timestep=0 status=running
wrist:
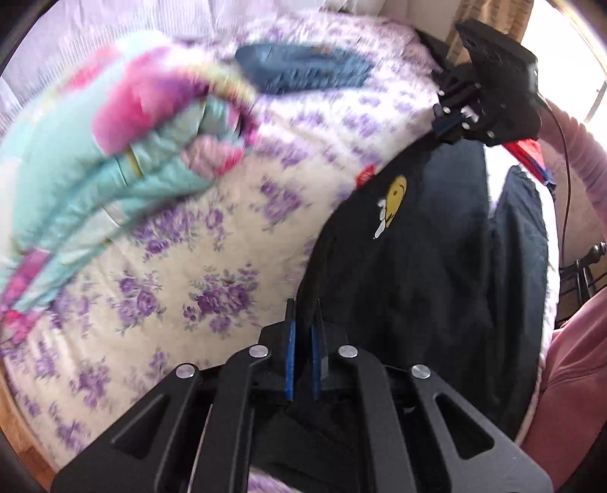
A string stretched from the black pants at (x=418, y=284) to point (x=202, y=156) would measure twenty-two centimetres.
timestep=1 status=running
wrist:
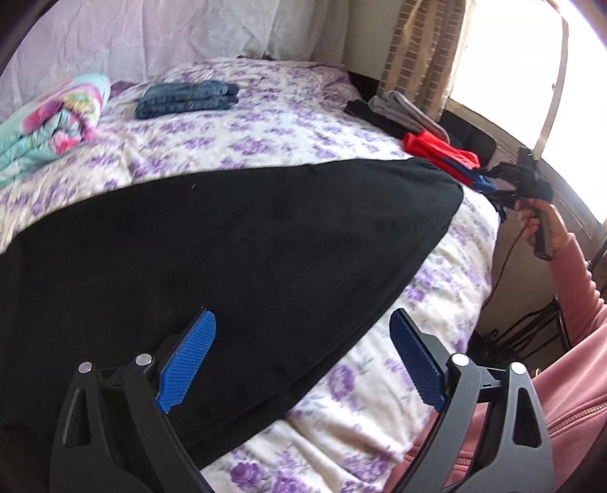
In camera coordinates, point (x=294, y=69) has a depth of seventy-two centimetres.
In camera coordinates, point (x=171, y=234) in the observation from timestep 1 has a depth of sixteen centimetres.
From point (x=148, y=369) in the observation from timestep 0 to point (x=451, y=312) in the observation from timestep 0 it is twenty-seven centimetres.
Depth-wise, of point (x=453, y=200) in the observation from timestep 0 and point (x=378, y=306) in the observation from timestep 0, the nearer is point (x=378, y=306) in the observation from timestep 0.
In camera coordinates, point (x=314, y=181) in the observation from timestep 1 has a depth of twenty-seven centimetres.
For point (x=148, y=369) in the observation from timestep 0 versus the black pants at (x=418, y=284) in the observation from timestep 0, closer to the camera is point (x=148, y=369) in the observation from timestep 0.
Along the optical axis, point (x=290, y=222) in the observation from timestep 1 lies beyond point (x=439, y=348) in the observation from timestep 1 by fourteen centimetres.
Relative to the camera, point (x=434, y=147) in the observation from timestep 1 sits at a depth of forty-nine centimetres.
